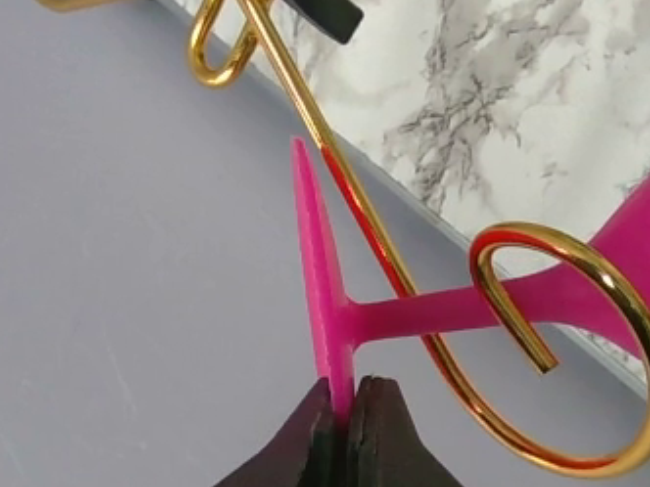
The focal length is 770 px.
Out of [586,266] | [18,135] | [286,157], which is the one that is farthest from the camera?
[286,157]

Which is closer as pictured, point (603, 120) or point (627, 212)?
point (627, 212)

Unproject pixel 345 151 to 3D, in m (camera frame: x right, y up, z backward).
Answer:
(0.017, 0.069, -0.591)

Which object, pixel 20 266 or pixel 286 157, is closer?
pixel 20 266

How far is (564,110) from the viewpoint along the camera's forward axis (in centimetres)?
44.1

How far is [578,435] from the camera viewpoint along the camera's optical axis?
490mm

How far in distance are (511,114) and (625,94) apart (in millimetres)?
75

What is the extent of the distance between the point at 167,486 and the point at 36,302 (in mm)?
144

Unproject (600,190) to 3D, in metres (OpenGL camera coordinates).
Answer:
(0.163, 0.031, -0.446)

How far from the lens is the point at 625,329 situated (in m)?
0.15

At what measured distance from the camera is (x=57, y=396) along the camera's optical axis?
17.13 inches

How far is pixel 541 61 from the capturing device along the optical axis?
1.441 feet

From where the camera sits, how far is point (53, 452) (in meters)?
0.41

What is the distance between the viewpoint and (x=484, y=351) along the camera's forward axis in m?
0.52

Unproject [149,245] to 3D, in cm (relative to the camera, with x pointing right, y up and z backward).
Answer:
(-11.5, -0.2, -52.4)

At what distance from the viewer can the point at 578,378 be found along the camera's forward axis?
518 mm

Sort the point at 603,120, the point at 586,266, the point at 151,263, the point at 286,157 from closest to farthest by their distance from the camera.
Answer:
the point at 586,266, the point at 603,120, the point at 151,263, the point at 286,157

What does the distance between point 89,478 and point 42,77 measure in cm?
34.1

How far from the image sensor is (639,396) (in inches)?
19.95

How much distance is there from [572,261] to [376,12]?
1.345 ft

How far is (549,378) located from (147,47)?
1.402 feet

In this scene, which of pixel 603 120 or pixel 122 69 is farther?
pixel 122 69

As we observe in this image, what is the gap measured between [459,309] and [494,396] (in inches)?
14.72
